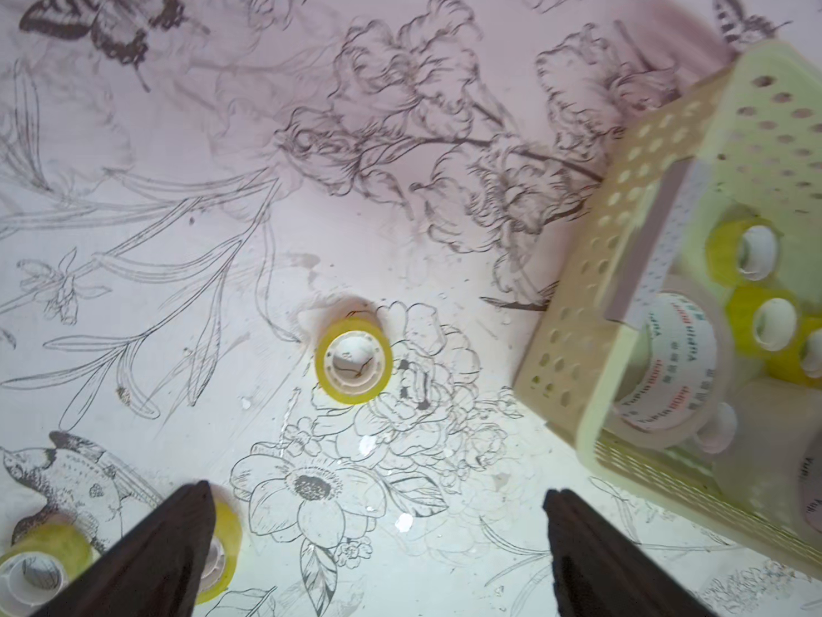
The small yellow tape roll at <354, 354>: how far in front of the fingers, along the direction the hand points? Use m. Still 0.135 m.
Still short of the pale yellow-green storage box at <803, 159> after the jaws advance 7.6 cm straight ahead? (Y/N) Y
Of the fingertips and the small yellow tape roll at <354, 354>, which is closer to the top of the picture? The small yellow tape roll at <354, 354> is closer to the top edge than the fingertips.
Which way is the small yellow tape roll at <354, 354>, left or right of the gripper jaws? Left, no doubt.
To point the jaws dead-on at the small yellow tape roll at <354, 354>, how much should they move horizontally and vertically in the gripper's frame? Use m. You'd move 0.015 m to the left and 0.051 m down.
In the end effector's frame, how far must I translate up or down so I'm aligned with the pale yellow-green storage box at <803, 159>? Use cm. It's 5.7 cm up in the gripper's frame.
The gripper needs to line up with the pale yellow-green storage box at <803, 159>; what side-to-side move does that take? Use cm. About 24.1 cm to the right, I think.
